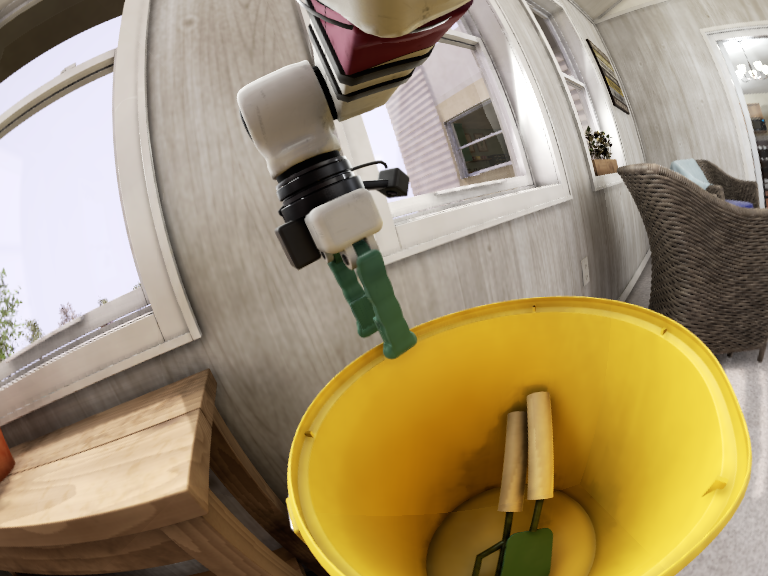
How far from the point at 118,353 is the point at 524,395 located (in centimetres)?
60.1

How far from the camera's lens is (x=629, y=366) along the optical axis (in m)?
0.178

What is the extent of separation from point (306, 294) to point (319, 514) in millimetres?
413

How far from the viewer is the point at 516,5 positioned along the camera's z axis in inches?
31.84

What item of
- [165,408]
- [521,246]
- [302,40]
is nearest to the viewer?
[165,408]

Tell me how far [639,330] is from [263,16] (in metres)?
0.806

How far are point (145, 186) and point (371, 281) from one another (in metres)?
0.431

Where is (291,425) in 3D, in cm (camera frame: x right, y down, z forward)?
(-17.9, 26.6, 49.9)

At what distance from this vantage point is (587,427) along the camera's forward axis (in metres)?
0.228

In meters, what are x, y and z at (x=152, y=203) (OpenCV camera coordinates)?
(-0.369, -0.135, 0.345)

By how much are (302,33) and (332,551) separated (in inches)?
30.16

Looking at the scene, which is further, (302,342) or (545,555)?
(302,342)

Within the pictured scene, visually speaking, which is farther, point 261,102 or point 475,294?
point 475,294

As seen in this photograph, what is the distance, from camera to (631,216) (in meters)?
1.450

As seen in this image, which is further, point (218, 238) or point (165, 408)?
point (218, 238)

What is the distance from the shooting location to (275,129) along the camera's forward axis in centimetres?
17.4

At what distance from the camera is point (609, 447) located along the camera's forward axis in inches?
7.73

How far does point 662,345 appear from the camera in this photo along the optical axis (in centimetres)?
14.0

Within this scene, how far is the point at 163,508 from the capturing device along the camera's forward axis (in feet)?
0.434

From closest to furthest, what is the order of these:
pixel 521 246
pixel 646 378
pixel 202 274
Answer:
pixel 646 378, pixel 202 274, pixel 521 246

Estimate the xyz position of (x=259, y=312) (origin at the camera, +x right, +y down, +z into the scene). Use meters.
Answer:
(-0.213, 0.042, 0.464)

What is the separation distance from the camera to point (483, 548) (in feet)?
0.749

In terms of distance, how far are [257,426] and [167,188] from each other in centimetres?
45.4
